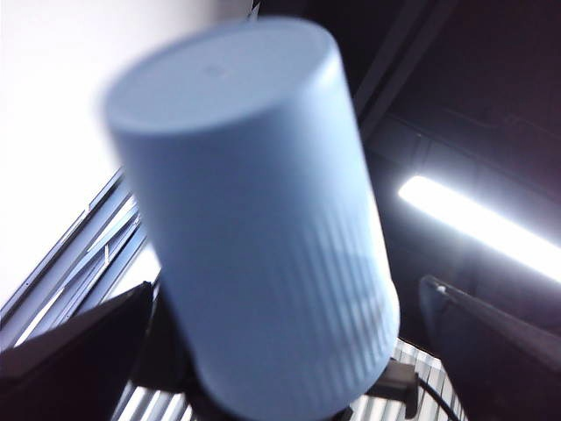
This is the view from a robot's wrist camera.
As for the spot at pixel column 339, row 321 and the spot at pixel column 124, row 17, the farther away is the spot at pixel column 124, row 17.
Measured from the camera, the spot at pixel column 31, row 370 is 7.8 centimeters away.
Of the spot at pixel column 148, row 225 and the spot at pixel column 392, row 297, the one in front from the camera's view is the spot at pixel column 148, row 225.
